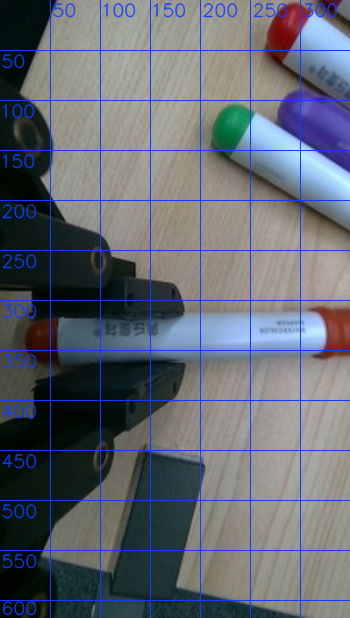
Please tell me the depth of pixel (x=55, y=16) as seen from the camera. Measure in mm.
approximately 112 millimeters
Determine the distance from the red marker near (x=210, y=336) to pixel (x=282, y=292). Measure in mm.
approximately 46 millimeters
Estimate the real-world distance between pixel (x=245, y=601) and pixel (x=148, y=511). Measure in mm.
approximately 50 millimeters
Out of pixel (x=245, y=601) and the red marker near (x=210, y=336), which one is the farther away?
pixel (x=245, y=601)
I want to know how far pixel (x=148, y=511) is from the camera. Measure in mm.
approximately 108 millimeters
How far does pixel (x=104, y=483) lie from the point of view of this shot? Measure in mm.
approximately 112 millimeters
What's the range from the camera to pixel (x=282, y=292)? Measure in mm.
approximately 122 millimeters
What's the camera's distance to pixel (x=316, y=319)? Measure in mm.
approximately 96 millimeters
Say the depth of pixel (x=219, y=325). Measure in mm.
approximately 91 millimeters
